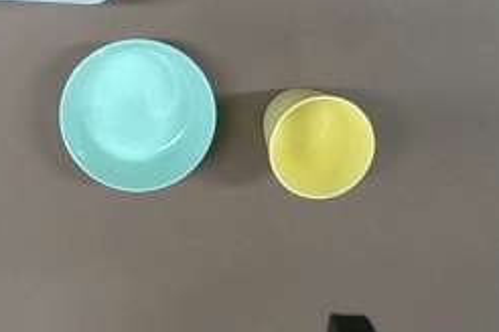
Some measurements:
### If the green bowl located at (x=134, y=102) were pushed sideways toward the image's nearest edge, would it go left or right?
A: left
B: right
A

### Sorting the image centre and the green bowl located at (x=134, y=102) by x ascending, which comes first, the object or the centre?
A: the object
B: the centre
A

